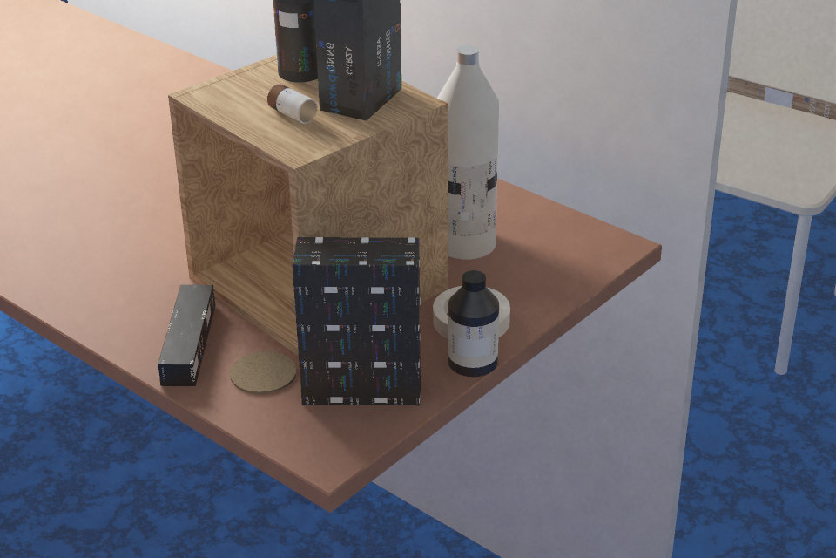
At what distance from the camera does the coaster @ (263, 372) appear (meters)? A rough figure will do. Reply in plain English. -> Maybe 1.9 m.
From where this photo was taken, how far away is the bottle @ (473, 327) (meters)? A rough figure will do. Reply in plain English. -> Looks like 1.9 m.
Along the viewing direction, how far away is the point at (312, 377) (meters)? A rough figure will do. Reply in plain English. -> 1.8 m or so.
